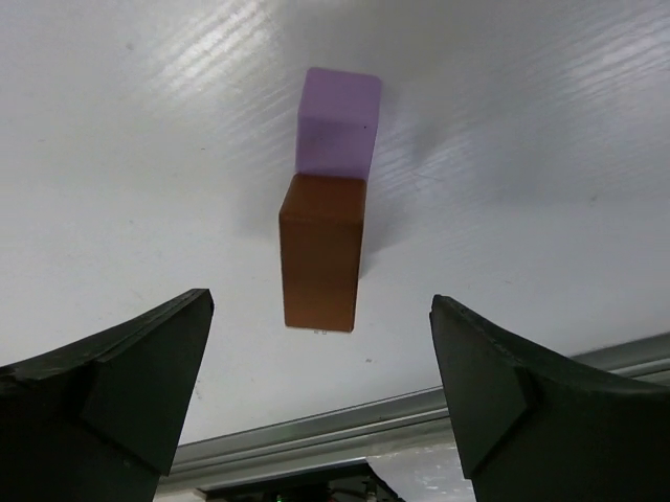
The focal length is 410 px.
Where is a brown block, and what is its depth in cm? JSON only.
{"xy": [321, 213], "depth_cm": 14.3}
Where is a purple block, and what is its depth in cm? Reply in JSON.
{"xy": [338, 112], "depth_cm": 15.1}
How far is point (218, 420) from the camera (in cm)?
34.6
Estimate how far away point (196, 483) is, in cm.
41.6
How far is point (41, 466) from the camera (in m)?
0.067
